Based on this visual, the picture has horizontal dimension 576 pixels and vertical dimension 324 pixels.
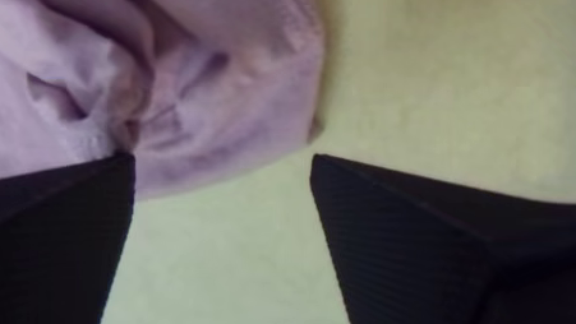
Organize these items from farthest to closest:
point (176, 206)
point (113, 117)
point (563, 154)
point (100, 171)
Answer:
point (176, 206), point (563, 154), point (113, 117), point (100, 171)

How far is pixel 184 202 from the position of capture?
194mm

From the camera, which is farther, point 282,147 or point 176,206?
point 176,206

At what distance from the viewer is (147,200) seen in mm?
195

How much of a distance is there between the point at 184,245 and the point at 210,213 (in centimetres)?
2.8

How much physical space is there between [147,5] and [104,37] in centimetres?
1.7

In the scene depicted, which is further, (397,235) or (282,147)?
(282,147)

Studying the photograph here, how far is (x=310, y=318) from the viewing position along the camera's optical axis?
0.740ft

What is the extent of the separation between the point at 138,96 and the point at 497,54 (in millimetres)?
124

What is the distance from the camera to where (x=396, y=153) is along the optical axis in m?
0.166

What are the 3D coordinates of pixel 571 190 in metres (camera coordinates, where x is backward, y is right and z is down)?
(-0.166, 0.126, 0.021)

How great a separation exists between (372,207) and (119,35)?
94mm

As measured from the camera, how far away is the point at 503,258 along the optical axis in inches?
1.78

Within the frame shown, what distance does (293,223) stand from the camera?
191mm

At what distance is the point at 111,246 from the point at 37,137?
0.344 ft

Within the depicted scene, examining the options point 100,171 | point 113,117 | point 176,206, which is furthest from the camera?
point 176,206

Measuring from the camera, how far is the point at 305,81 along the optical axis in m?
0.143

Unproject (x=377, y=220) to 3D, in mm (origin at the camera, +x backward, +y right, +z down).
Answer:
(-80, 16, 11)

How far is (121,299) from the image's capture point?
0.246 metres

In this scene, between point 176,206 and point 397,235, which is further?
point 176,206

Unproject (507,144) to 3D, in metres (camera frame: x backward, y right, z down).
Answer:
(-0.158, 0.087, -0.002)

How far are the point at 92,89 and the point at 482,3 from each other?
0.131m

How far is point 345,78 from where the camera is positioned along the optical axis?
0.501ft
